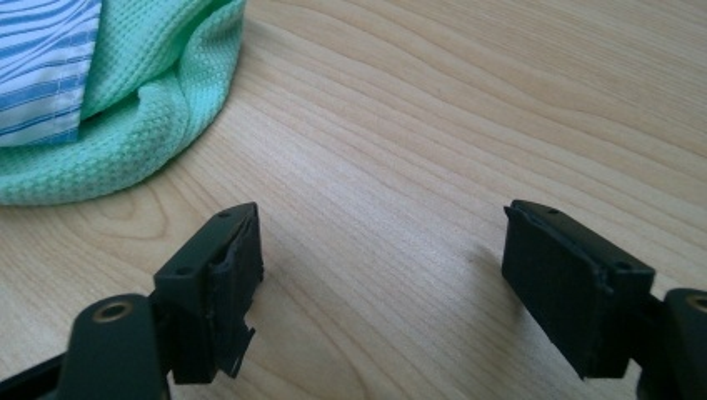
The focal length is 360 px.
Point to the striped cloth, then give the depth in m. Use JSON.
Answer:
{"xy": [42, 67], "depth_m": 0.115}

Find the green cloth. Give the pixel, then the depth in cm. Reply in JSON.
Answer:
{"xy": [142, 107], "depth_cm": 11.9}

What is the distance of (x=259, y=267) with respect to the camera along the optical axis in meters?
0.101

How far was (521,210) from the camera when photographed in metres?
0.084

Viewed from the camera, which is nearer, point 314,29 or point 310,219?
point 310,219

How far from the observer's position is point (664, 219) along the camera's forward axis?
0.375 ft

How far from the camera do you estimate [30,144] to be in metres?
0.116

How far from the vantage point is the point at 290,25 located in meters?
0.161

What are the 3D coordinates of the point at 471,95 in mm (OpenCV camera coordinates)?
(46, -40, 140)

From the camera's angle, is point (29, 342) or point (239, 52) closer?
point (29, 342)

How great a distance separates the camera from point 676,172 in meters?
0.123

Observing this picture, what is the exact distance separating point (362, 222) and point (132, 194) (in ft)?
0.250

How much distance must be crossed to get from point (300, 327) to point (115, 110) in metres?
0.102

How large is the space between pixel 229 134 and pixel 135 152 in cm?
3.0

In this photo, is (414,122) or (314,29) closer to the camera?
(414,122)

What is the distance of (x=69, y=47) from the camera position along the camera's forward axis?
0.398 ft

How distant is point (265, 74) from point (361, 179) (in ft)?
0.206

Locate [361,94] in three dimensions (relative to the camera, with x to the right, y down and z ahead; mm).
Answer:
(3, -41, 140)

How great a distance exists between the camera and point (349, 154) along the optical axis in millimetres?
126
